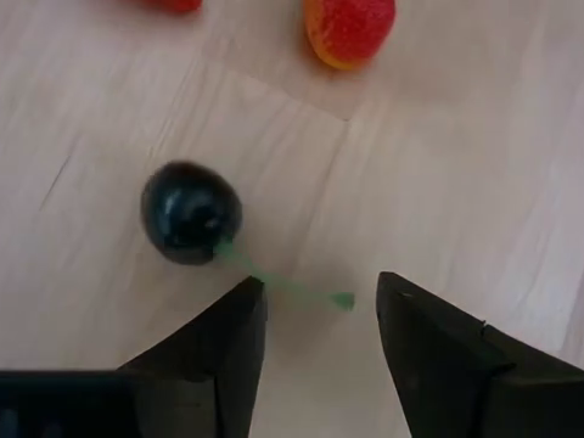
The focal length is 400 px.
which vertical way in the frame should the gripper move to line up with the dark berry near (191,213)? up
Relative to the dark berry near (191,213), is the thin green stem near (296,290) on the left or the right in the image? right
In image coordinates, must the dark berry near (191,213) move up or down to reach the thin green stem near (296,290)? down
